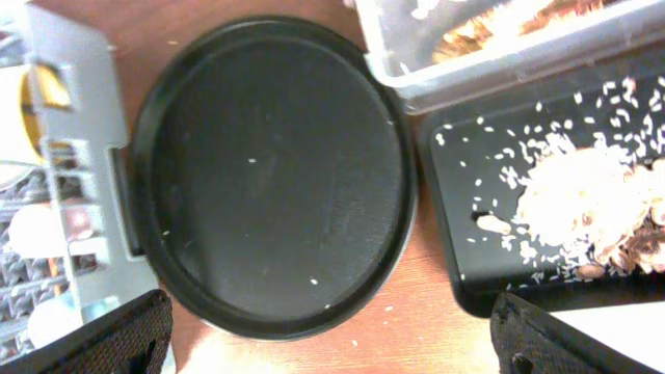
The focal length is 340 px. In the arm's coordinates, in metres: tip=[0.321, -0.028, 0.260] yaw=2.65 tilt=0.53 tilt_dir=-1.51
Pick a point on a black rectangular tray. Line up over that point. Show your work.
Black rectangular tray: pixel (485, 268)
Spot straight below the gripper: (404, 226)
Error right in the picture ≈ 0.076 m
Error up in the picture ≈ -0.040 m
Picture right, in the arm's axes = (cos(yaw), sin(yaw)) = (cos(2.65), sin(2.65)) = (-0.882, 0.472)
Picture up, in the arm's axes = (-sin(yaw), cos(yaw)) = (-0.472, -0.882)
Move = error right * picture right + error up * picture up = 0.076 * (-0.882, 0.472) + (-0.040) * (-0.472, -0.882) = (-0.048, 0.071) m
Goal = tip + move = (0.321, -0.028) + (-0.048, 0.071) = (0.273, 0.043) m
Distance to move = sqrt((-0.048)^2 + 0.071^2) = 0.086 m
Lined up before moving (within 0.02 m)? 0.086 >= 0.02, so no
